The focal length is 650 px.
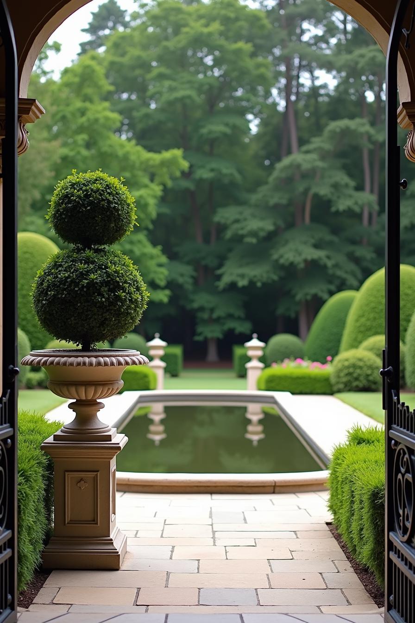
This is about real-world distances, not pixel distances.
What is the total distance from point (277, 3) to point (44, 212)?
13.4 metres

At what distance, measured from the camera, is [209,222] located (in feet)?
90.2

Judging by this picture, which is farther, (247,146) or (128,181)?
(247,146)

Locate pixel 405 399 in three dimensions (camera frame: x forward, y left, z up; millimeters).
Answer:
(12633, -3835, -1700)

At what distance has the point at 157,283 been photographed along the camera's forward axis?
24.4 m

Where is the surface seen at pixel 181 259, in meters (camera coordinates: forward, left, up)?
(25.69, 1.03, 2.05)

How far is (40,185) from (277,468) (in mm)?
15464

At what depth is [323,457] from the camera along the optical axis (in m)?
7.68

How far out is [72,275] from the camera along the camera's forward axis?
4094 mm

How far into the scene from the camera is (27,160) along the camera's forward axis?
1909 cm

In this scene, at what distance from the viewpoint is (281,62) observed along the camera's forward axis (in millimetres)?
26781

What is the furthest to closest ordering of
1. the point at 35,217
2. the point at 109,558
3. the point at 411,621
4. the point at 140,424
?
the point at 35,217 > the point at 140,424 > the point at 109,558 > the point at 411,621

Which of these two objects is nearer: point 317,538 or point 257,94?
point 317,538

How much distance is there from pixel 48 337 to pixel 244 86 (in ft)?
49.9

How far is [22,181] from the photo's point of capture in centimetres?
1923

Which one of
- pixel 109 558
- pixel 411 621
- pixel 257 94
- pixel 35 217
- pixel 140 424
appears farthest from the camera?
pixel 257 94

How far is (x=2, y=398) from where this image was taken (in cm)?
304

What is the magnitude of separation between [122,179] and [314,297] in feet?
66.3

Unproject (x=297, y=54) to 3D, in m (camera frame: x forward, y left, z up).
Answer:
(25.06, -3.46, 9.89)

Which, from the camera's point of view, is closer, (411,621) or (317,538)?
(411,621)

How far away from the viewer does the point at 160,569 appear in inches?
160

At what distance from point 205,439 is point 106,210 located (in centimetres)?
593

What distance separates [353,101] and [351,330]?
13976 millimetres
